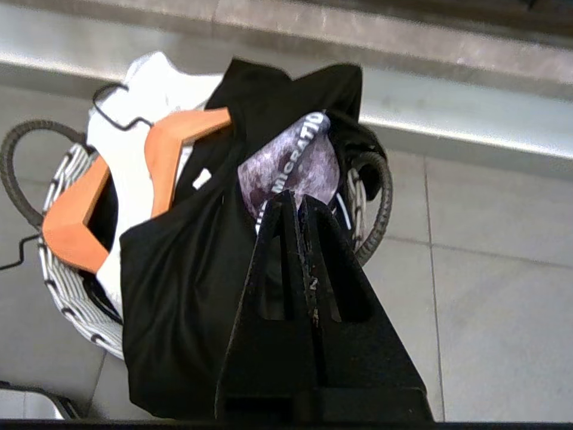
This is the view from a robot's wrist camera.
Which has the larger distance to the camera, the spot at pixel (329,76) or the purple-grey cloth near (292,170)? Format: JSON Answer: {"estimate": "spot at pixel (329,76)"}
So which is further, the black garment near (190,269) or the spot at pixel (31,260)? Format: JSON Answer: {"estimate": "spot at pixel (31,260)"}
Ranking the basket near (72,286) and the spot at pixel (179,339) by distance from the camera, which comes out farther? Format: JSON Answer: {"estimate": "basket near (72,286)"}
